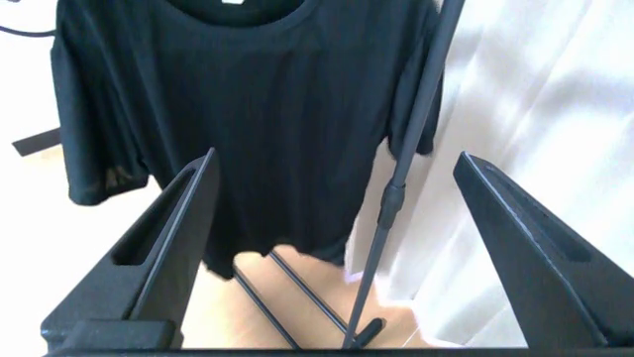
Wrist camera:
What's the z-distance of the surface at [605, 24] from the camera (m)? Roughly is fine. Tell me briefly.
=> Depth: 0.38 metres.
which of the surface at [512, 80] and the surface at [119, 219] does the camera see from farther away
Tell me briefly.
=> The surface at [119, 219], by depth.
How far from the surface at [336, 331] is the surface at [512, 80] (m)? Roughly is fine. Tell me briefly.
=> About 0.95 metres apart.
